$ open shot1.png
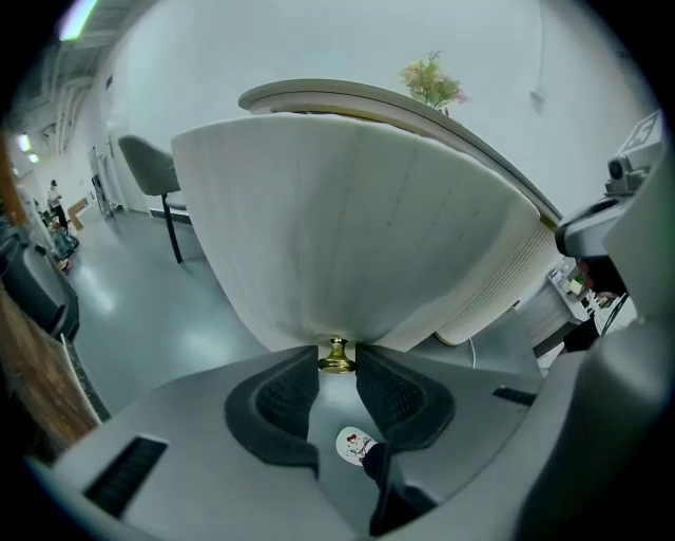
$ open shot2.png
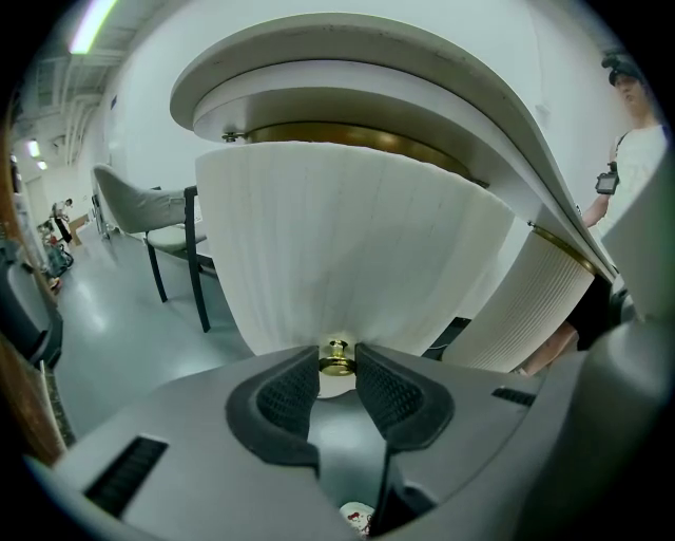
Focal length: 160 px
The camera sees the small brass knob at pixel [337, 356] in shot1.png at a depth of 9.8 cm.
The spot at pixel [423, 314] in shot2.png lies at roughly 10.2 cm from the camera.
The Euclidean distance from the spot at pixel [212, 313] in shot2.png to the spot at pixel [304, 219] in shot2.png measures 99.1 cm.
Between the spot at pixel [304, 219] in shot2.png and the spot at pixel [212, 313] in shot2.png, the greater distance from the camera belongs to the spot at pixel [212, 313] in shot2.png.
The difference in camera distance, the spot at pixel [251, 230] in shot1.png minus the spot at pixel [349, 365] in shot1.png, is -2.6 cm.
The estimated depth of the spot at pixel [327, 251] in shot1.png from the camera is 7.0 cm.
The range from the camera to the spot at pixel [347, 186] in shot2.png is 6.7 cm.
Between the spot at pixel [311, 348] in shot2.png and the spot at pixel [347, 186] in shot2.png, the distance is 10.1 cm.
